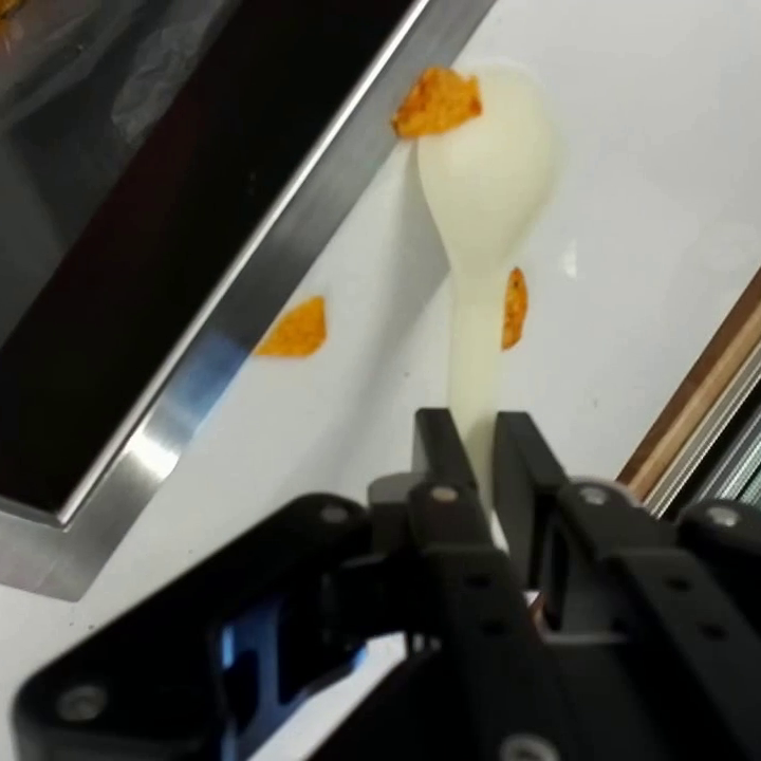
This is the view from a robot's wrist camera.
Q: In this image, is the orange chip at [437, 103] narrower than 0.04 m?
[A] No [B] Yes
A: B
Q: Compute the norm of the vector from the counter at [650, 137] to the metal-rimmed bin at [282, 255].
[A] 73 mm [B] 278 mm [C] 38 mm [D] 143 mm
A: D
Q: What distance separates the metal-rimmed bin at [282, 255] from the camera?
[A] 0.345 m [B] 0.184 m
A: B
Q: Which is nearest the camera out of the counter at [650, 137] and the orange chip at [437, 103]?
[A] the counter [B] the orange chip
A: B
